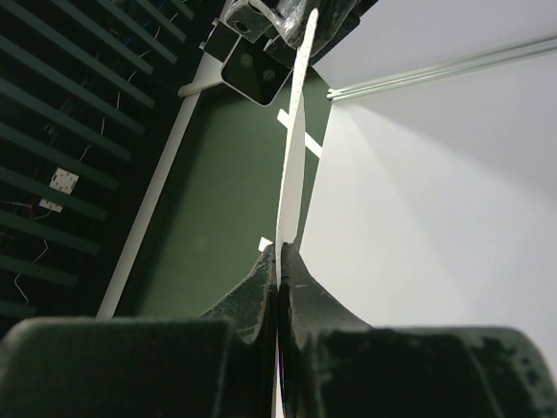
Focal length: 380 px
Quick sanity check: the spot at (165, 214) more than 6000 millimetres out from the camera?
no
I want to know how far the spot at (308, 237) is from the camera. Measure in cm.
approx. 96.8 centimetres
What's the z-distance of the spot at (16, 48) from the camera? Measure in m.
approx. 2.428 metres
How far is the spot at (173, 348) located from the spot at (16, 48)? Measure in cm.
approx. 311.2 centimetres
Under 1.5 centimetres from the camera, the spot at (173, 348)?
no
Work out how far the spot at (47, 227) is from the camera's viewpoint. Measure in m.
approx. 2.707 metres
